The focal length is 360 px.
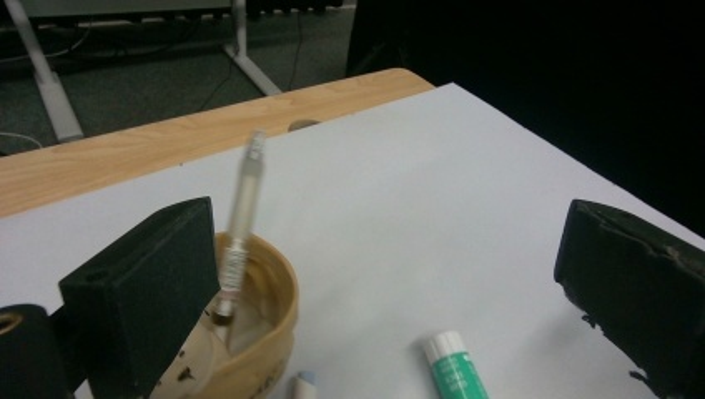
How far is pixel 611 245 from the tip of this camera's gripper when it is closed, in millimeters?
59

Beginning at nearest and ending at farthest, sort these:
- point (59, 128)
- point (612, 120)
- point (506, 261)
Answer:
point (506, 261) < point (612, 120) < point (59, 128)

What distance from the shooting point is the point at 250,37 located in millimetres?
1939

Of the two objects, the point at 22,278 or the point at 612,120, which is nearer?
the point at 22,278

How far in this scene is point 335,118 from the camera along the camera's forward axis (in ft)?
1.480

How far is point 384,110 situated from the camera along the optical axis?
0.449 metres

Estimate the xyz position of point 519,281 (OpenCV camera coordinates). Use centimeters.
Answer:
(13.8, 6.7, 29.7)

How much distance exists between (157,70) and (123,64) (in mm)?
139

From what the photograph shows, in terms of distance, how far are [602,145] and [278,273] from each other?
750 millimetres

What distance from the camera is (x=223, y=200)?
0.299 meters

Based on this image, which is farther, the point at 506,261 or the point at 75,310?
the point at 506,261

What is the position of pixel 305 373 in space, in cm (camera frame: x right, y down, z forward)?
(-2.7, 9.9, 20.6)

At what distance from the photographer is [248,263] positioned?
19.3cm

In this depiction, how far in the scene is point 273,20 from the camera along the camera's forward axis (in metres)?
2.157

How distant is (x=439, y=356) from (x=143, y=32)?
210.8cm

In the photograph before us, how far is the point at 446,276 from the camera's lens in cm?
28.7

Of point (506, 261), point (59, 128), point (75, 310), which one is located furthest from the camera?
point (59, 128)

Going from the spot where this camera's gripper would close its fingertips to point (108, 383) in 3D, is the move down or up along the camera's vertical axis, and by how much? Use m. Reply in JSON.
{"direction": "down", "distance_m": 0.023}

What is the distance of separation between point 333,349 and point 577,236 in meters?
0.183

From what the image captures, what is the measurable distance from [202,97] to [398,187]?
4.511ft

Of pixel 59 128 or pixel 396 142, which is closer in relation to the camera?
pixel 396 142

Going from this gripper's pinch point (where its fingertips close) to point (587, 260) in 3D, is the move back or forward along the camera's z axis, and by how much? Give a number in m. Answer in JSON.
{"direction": "back", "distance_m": 0.034}

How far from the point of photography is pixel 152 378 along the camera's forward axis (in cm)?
6.4

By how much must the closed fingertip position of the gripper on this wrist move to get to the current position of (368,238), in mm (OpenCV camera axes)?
(3, 24, 185)

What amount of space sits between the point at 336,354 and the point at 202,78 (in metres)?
1.631

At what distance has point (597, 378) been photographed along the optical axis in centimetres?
24.9

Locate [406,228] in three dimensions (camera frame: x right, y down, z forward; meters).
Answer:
(0.047, 0.025, 0.315)
